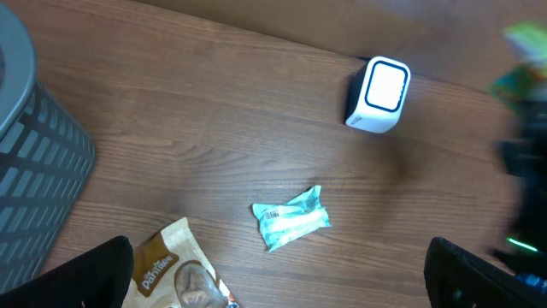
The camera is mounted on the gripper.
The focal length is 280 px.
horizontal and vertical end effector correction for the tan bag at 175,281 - 14.7 cm to the left and 27.1 cm down.
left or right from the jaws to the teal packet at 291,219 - Right.
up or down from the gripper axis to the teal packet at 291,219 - Down.
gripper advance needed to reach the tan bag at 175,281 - 21.1 cm.
